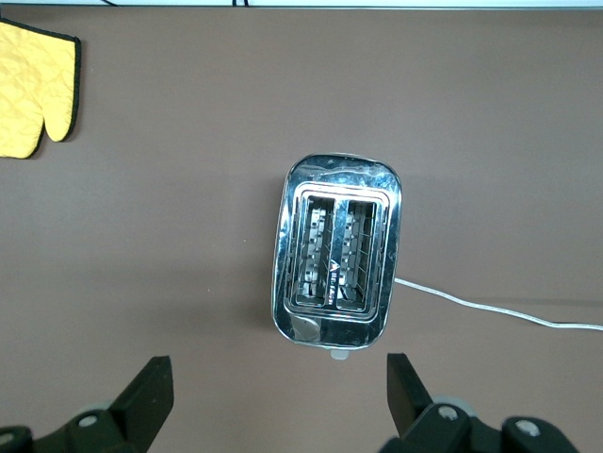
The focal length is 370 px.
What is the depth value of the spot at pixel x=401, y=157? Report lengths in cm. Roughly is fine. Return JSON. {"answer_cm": 63}
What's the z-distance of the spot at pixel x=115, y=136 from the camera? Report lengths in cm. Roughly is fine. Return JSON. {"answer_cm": 64}
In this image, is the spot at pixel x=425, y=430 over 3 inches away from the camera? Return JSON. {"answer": true}
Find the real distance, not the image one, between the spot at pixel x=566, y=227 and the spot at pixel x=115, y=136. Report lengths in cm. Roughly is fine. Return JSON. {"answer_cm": 81}
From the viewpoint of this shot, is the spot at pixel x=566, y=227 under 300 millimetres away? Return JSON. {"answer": false}
